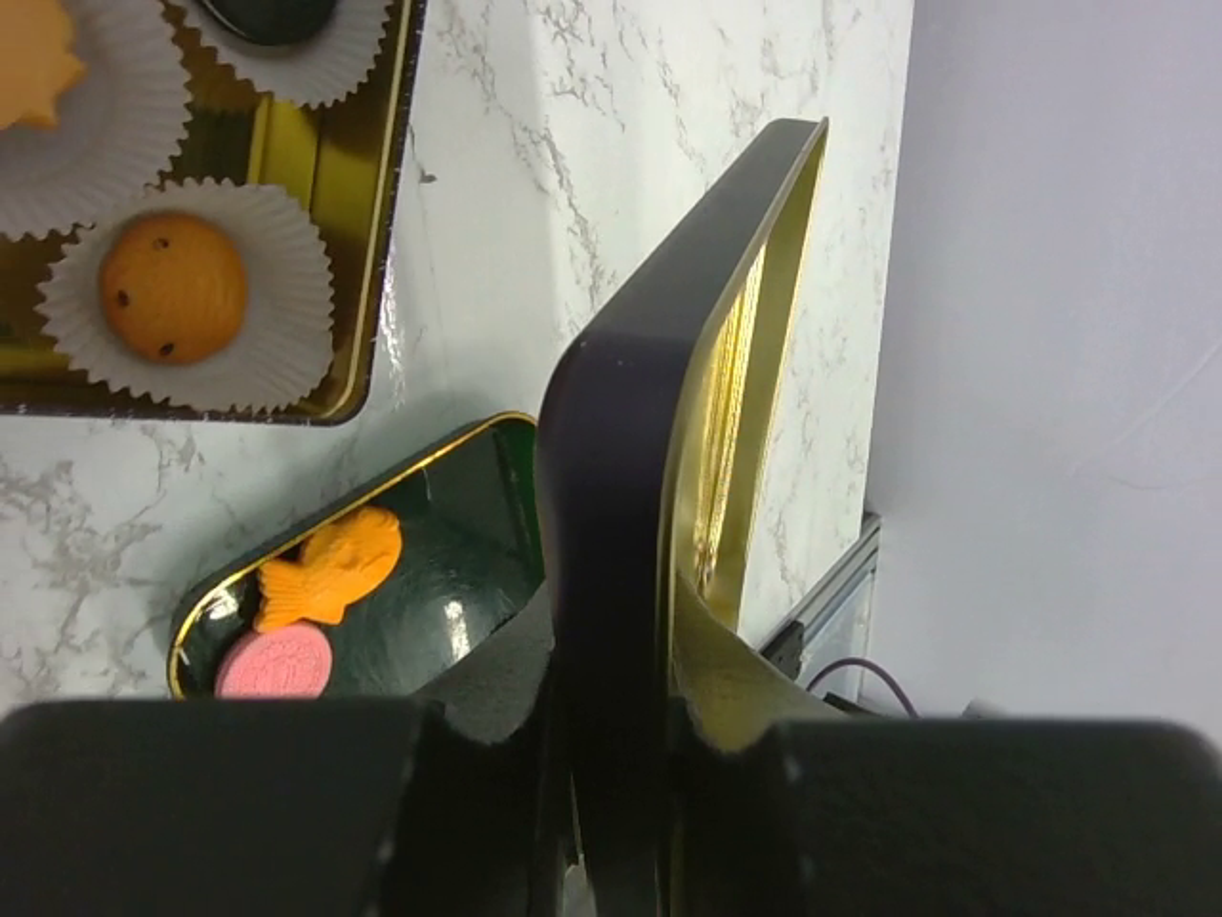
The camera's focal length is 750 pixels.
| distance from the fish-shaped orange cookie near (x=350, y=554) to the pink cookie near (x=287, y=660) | 47 mm |
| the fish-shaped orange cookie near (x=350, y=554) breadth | 30 mm |
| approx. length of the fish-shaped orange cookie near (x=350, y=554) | 62 mm |
